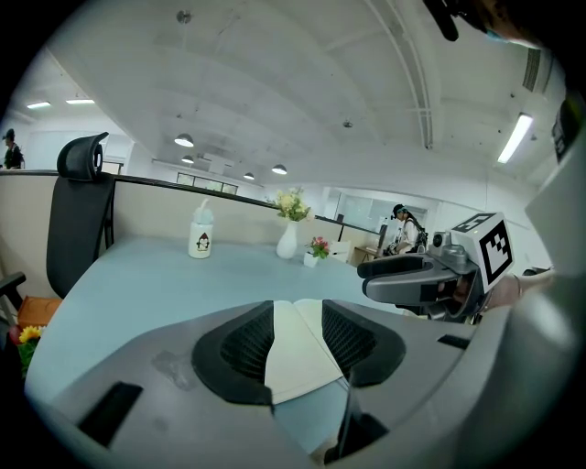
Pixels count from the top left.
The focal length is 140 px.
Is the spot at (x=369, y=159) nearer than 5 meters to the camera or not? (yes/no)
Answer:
yes
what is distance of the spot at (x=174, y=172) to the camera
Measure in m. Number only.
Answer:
4.30
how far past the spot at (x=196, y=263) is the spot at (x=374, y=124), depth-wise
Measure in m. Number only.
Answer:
2.16
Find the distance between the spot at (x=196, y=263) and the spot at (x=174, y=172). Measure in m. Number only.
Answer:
6.56
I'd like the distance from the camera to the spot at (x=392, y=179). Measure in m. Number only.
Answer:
2.97
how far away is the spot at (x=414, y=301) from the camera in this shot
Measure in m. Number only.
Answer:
0.10
